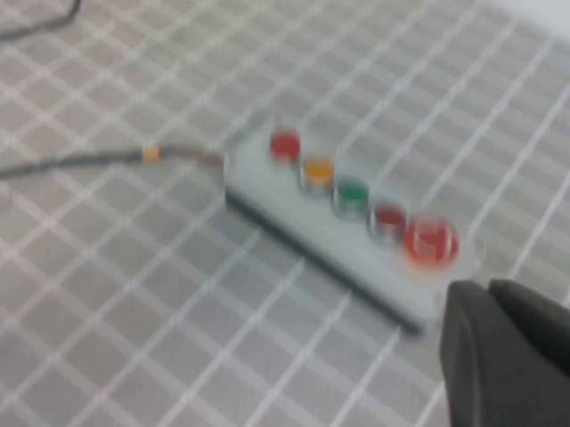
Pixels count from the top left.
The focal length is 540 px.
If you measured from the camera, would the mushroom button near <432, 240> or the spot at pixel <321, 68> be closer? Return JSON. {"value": "mushroom button near <432, 240>"}
